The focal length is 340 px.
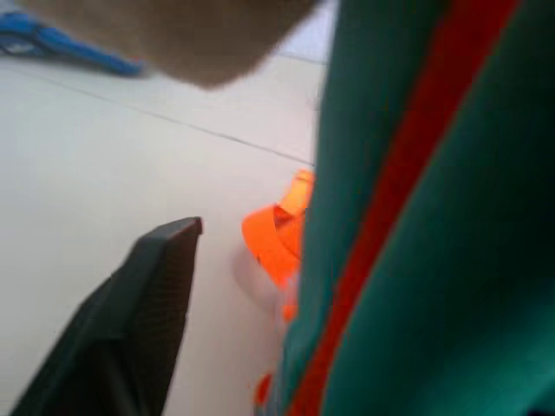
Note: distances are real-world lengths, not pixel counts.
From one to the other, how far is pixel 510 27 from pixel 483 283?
4.0 cm

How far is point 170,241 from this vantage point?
3.00 inches

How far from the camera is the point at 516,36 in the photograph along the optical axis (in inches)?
2.06

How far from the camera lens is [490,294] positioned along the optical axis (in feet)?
0.14

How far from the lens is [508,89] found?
0.05 meters

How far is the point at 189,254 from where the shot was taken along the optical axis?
0.09 m

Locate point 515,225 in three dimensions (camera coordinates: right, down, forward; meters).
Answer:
(0.030, 0.002, 0.042)

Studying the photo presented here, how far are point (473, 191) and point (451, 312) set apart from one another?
0.02 m

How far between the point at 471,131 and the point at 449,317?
0.03 m

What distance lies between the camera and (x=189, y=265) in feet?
0.29

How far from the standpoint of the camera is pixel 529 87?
0.170ft

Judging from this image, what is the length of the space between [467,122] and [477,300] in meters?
0.02

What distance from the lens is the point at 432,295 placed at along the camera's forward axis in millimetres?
54

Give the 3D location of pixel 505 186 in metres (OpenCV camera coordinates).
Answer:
(0.029, -0.003, 0.042)

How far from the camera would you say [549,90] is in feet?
0.17

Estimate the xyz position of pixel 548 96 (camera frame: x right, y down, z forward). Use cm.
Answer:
(4.2, -1.7, 5.1)
